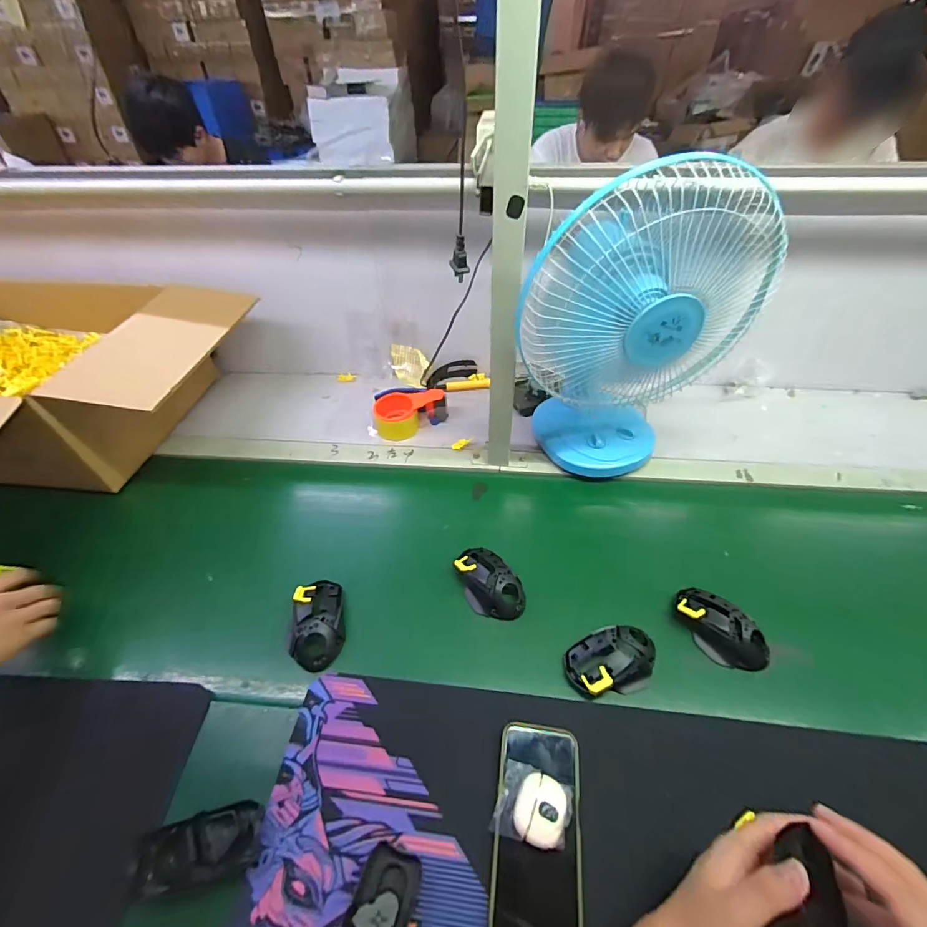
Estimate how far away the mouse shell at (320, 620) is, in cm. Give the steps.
Endpoints: (321, 580), (315, 673)
Real size ~ 12.1 cm
Apparent size = sqrt((321 - 315)**2 + (673 - 580)**2) = 93 px
Focal length ~ 430 px
Depth = focal length * real size / apparent size = 430 * 12.1 / 93 = 55.9 cm
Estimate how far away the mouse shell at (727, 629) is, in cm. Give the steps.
Endpoints: (675, 594), (766, 667)
Real size ~ 14.8 cm
Apparent size = sqrt((766 - 675)**2 + (667 - 594)**2) = 117 px
Depth = focal length * real size / apparent size = 430 * 14.8 / 117 = 54.4 cm
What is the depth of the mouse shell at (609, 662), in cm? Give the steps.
Endpoints: (562, 661), (655, 661)
Real size ~ 11.1 cm
Apparent size = 655 - 562 = 93 px
Depth = focal length * real size / apparent size = 430 * 11.1 / 93 = 51.3 cm
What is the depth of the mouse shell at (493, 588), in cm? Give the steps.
Endpoints: (473, 548), (511, 621)
Real size ~ 11.4 cm
Apparent size = sqrt((511 - 473)**2 + (621 - 548)**2) = 82 px
Depth = focal length * real size / apparent size = 430 * 11.4 / 82 = 59.8 cm
